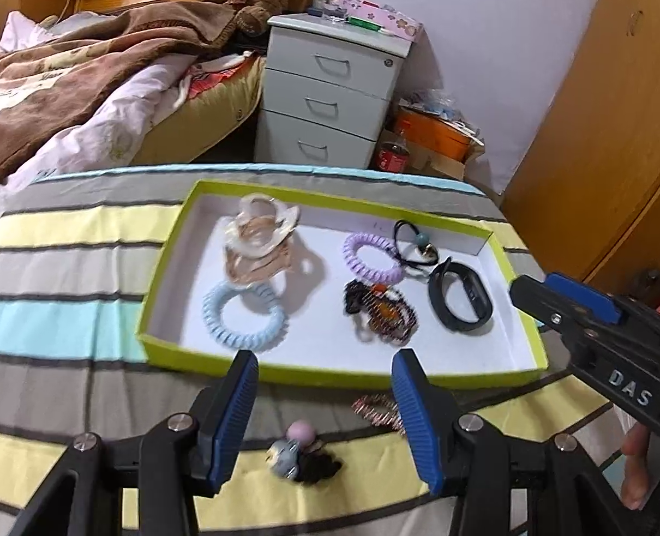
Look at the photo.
is the black wristband located at (462, 296) behind the pink comb clip located at (377, 411) depth-wise
A) Yes
B) No
A
nearer the camera? the striped cloth located at (56, 278) or the surface at (533, 95)
A) the surface at (533, 95)
B) the striped cloth located at (56, 278)
B
How far away does the surface at (381, 53) sit from the point where this was shot?
A) 35 centimetres
B) 76 centimetres
C) 16 centimetres
B
Could you estimate how much farther the surface at (518, 20) is from the camera than the green-rimmed white tray located at (328, 375)?
A) 37 centimetres
B) 70 centimetres
C) 19 centimetres
D) 133 centimetres
B
Looking at this photo, what's the depth of the surface at (530, 460)?
A) 6 centimetres
B) 3 centimetres
C) 2 centimetres
A
